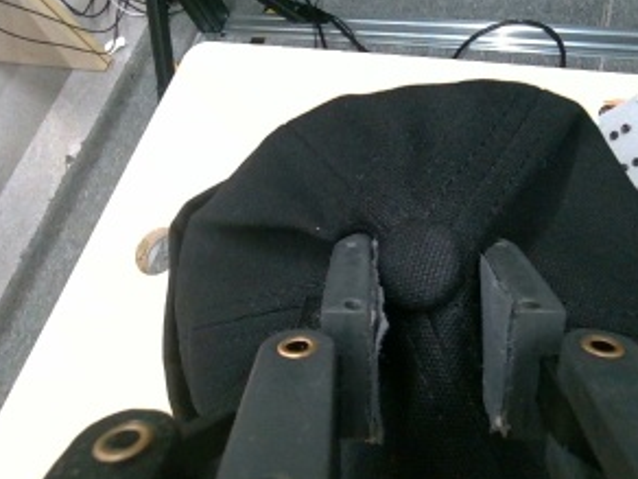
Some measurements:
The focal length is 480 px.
Prompt: Is the coin at (151, 250) nearer the camera than point (145, 99), or is it the reverse?
Response: coin at (151, 250)

Prompt: Of the top button at (424, 265) and the crown fabric at (403, 169), which has the smaller depth?
Response: top button

Prompt: Any idea how far the crown fabric at (403, 169) is from the coin at (151, 250), in m? Digits only.
Response: 0.405

Prompt: Camera-to-point (459, 160) range, in m? Digits only.
Response: 0.118

Prompt: From where this photo was taken, how far away is point (108, 178), in m? Digits only.
Response: 1.454

Prompt: Tell me how much more distant point (545, 82) is than point (361, 246). Report lengths in m. Digits only.
Response: 0.307

Prompt: distance camera point (615, 230)
Report lengths in m. Digits only.
Response: 0.120

